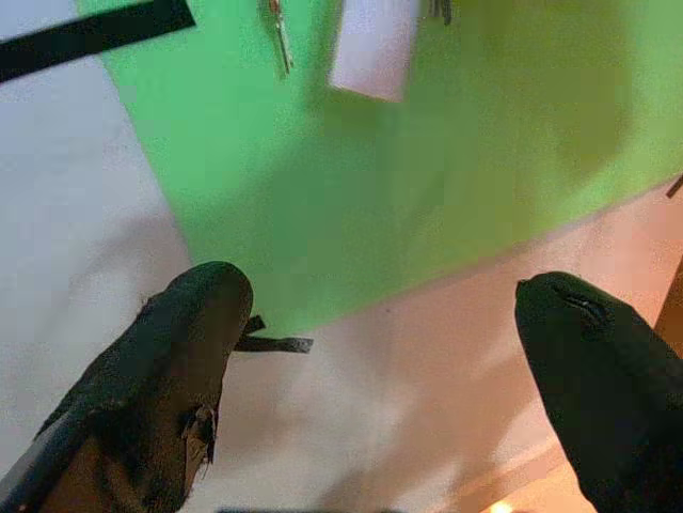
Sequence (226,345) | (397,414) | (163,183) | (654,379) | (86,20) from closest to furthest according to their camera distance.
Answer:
(654,379) → (226,345) → (86,20) → (163,183) → (397,414)

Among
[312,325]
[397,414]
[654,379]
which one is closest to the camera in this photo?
[654,379]

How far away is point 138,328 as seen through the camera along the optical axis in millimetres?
69

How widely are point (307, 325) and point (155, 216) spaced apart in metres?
0.172

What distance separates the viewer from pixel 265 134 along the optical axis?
0.994 feet

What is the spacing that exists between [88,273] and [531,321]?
31.3cm

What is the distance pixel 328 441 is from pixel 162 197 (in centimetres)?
36.5

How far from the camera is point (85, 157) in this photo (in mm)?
271

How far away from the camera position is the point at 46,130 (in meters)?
0.256

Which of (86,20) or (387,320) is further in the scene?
(387,320)

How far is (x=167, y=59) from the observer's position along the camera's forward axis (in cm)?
25.9

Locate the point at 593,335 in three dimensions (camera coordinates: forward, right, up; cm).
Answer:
(7.1, 4.1, -1.3)

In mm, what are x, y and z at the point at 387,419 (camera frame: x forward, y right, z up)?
(549, 54, -208)

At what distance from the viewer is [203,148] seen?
29.3 cm

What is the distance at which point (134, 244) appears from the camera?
0.311 meters

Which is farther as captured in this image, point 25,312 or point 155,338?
point 25,312

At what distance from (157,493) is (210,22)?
10.42 inches

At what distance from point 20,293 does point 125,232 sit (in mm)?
82

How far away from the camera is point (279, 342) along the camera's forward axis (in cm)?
41.0

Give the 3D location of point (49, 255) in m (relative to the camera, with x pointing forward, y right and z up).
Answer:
(0.293, -0.201, 0.000)

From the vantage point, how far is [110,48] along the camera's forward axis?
0.810 feet

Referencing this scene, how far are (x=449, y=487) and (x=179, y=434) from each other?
758 millimetres

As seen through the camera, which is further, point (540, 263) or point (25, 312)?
point (540, 263)
